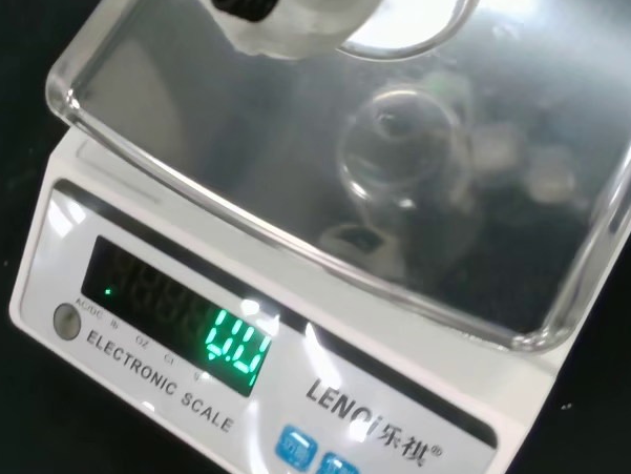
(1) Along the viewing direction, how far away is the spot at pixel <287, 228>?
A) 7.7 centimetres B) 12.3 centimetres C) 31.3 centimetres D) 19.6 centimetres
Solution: D
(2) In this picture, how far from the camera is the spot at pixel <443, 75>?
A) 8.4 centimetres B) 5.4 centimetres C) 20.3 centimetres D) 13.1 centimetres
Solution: C
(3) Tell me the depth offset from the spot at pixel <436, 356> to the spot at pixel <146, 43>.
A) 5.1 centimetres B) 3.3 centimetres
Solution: B
